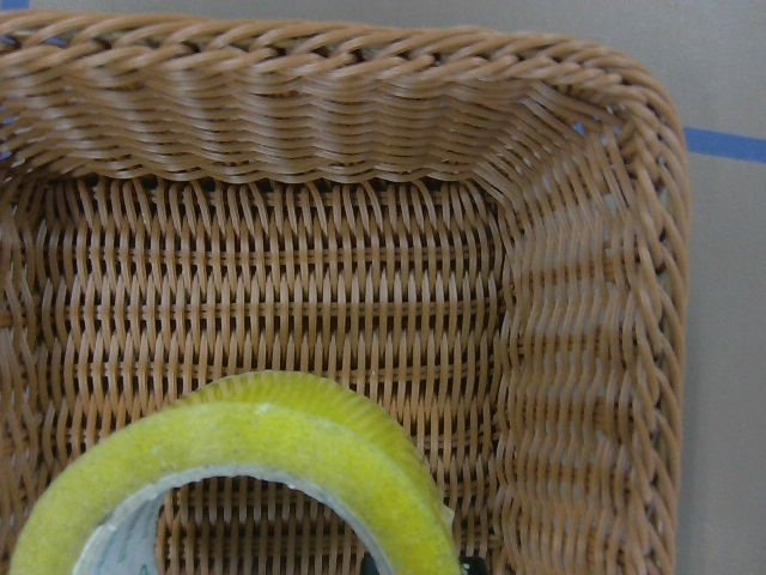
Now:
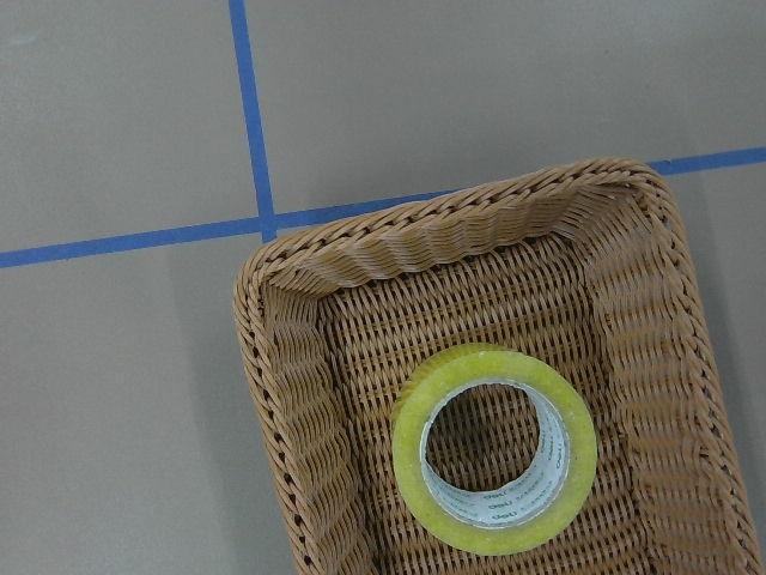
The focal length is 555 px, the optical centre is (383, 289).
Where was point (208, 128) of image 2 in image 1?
out of view
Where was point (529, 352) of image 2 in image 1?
[382, 367]
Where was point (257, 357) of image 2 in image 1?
out of view
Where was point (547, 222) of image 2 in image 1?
[465, 155]
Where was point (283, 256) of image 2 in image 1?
out of view
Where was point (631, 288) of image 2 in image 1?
[570, 299]
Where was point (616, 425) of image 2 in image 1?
[491, 519]
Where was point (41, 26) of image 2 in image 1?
out of view
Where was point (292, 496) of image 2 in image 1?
out of view
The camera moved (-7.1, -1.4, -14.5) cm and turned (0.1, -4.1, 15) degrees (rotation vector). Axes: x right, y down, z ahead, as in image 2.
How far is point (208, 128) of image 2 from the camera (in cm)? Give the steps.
Same point in image 1: out of view, so can't triangulate
Depth ≈ 37.2 cm
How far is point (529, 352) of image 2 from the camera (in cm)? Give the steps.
Same point in image 1: (382, 367)
Lens distortion: small
Corrected for the turn = (382, 367) rotated by (-0.1, 4.1, -15) degrees = (442, 361)
Parallax in x = 442 − 529 = -87 px
Pixels from centre = 442 − 383 = 59 px
Depth = (focal length × move right − pixels from centre × move ahead) / parallax = (555 × (-7.1) − 59 × (-14.5)) / (-87) = (-3940.5 − (-855.5)) / (-87) = -3085 / (-87) = 35.5 cm
